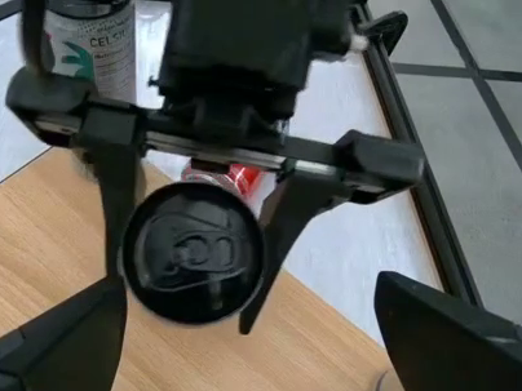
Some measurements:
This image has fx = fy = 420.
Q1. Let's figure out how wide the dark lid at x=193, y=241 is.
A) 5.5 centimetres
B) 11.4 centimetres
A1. A

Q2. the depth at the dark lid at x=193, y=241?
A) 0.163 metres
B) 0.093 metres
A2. A

